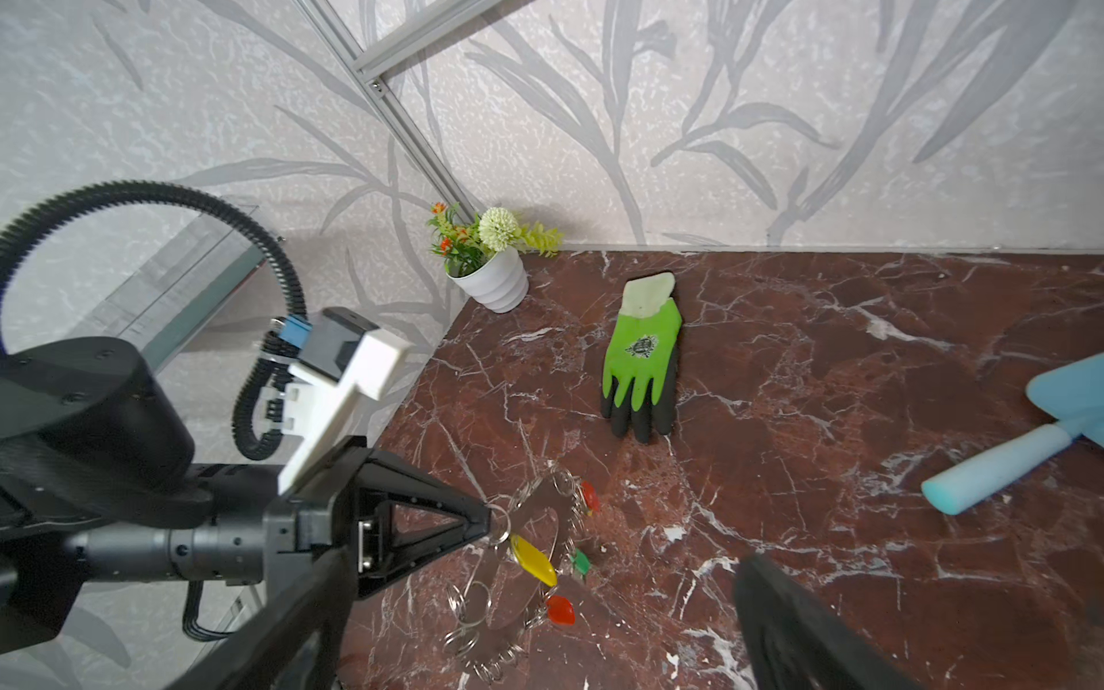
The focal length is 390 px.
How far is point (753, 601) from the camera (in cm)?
8.4
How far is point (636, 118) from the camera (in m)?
0.509
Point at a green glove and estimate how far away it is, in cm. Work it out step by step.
Location: (641, 355)
Endpoints: (606, 353), (676, 359)
Size in pixels = √((676 − 606)² + (359 − 353)²) = 70 px
Physical size ≈ 9.6 cm
Depth = focal length × physical size ÷ size in pixels = 390 × 9.6 ÷ 70 = 53.5 cm
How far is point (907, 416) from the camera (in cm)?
35.6
